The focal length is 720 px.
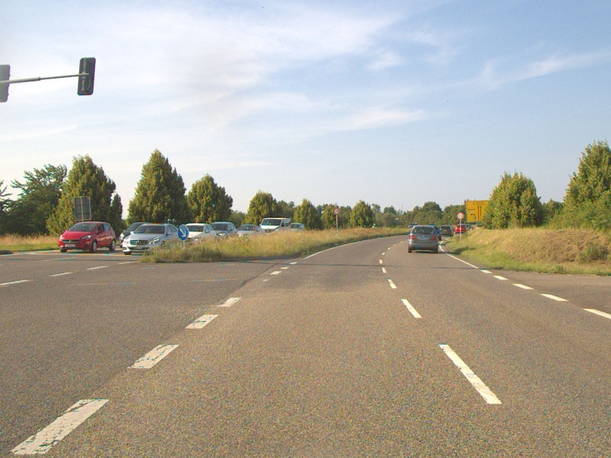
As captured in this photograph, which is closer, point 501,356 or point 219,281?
point 501,356

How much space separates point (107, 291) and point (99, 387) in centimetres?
996

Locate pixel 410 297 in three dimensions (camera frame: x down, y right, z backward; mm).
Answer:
(1426, 2293, -15649)

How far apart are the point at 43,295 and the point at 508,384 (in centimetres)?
1129

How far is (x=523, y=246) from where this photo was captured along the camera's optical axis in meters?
33.3

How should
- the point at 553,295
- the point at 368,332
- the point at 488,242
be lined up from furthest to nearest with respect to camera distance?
the point at 488,242 > the point at 553,295 > the point at 368,332

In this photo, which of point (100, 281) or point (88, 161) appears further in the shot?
point (88, 161)

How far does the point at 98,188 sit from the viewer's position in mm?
67245

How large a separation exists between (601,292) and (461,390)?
39.8 ft

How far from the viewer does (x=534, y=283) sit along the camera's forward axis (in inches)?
789

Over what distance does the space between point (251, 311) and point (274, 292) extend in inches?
139

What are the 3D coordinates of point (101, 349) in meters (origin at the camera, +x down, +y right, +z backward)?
(1.39, -2.46, -8.88)

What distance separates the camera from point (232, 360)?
322 inches

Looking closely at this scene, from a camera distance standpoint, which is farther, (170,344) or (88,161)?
(88,161)

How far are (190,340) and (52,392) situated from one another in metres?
3.04

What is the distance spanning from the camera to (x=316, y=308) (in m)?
13.3

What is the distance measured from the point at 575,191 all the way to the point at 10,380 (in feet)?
141

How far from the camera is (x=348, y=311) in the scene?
12.8m

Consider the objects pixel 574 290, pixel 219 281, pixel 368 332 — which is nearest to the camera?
pixel 368 332

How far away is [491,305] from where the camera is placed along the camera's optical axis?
14.3m

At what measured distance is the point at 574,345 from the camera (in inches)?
372

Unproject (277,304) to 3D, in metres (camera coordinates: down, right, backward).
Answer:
(1.38, -0.53, -13.93)

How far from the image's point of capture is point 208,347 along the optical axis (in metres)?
9.08
